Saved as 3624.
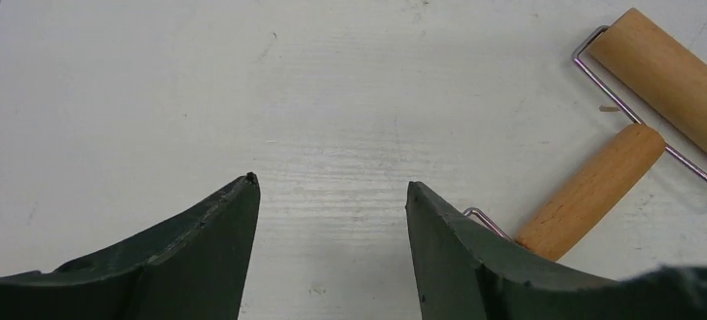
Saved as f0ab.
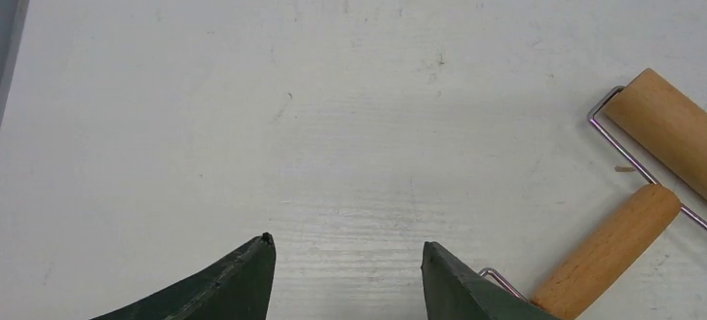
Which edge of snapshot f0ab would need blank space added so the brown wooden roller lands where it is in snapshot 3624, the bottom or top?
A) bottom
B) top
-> A
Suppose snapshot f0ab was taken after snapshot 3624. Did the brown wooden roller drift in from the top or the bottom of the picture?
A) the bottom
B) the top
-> B
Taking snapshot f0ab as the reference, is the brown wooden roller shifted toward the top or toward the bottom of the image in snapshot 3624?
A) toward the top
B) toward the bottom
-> A
